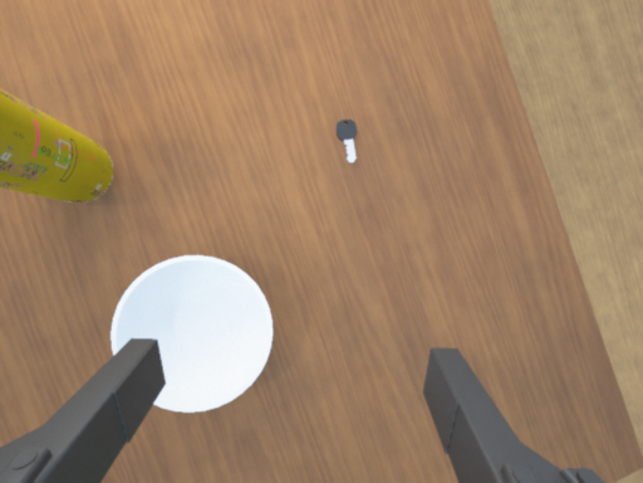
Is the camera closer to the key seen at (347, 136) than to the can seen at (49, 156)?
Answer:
No
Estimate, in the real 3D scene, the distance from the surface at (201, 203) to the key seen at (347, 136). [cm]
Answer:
13.8
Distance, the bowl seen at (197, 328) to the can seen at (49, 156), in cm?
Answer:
15.3
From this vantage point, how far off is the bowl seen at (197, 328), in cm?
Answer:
25.2
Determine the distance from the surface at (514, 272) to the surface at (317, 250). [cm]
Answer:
18.8
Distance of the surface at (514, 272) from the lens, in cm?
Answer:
28.9
